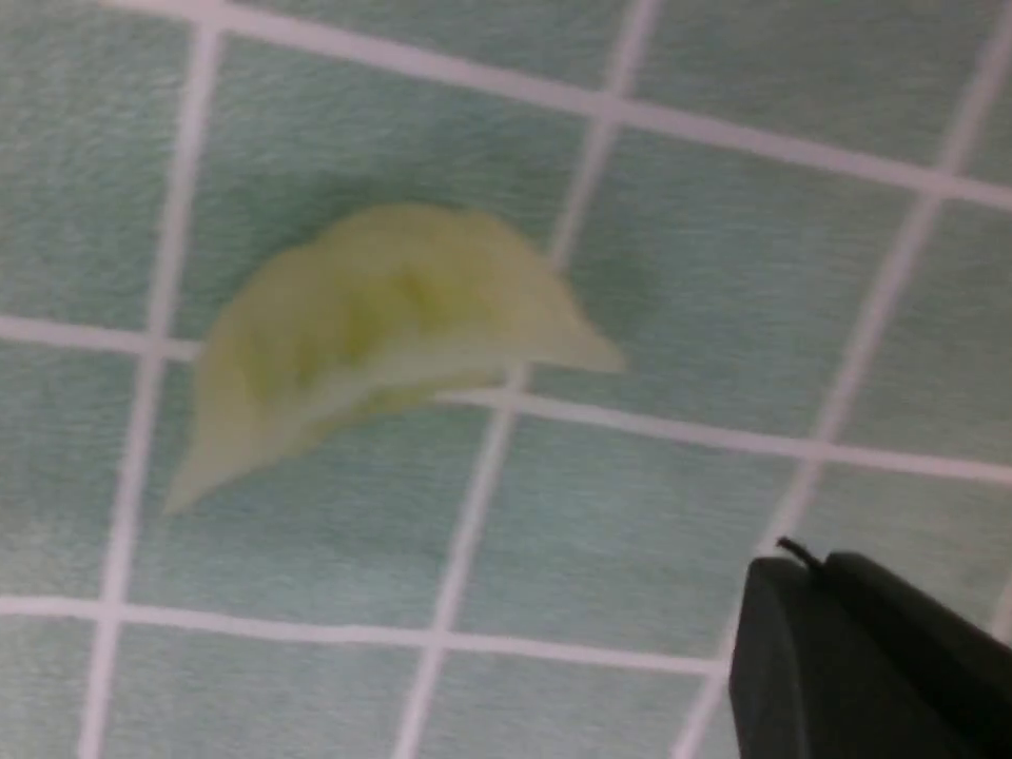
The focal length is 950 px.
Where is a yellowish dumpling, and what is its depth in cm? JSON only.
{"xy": [382, 326], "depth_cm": 12.9}
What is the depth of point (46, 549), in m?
0.138
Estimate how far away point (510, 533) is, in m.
0.148
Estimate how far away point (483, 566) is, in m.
0.150
